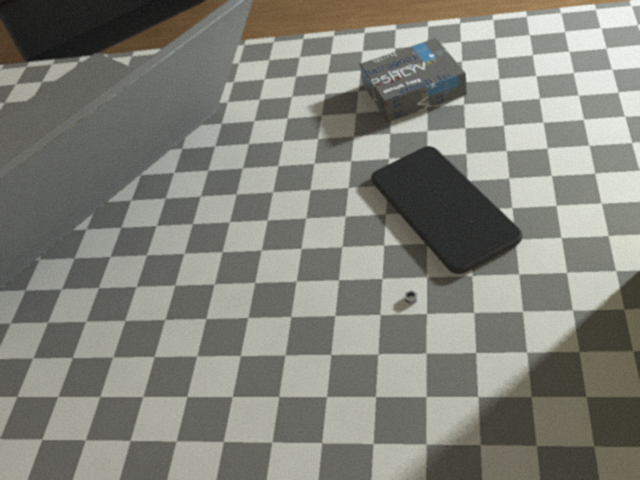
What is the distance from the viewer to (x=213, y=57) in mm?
660

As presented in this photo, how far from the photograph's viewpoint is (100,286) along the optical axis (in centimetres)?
66.0

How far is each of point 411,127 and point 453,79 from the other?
0.208ft

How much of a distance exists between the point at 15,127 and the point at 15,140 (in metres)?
0.03

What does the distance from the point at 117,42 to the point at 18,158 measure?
7.262ft

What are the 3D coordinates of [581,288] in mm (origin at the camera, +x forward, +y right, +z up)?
(566, 204, -38)

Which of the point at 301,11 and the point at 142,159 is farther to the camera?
the point at 301,11

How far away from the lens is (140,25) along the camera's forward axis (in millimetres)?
2613

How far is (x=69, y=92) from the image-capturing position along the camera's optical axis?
0.86 meters

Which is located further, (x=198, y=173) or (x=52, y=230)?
(x=198, y=173)

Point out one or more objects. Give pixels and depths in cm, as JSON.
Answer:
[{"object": "laptop", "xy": [105, 132], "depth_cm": 59.1}, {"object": "box", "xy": [413, 79], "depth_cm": 73.3}]

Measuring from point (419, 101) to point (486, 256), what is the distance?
21.0cm

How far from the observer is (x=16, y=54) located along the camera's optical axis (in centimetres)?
265.1

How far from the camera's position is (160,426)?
1.811 ft

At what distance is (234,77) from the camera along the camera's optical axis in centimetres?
84.2

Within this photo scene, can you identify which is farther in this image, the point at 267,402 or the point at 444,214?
the point at 444,214

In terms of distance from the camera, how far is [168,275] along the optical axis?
65.4 cm

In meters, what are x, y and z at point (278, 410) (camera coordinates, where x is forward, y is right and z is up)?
(0.543, -0.031, -0.127)
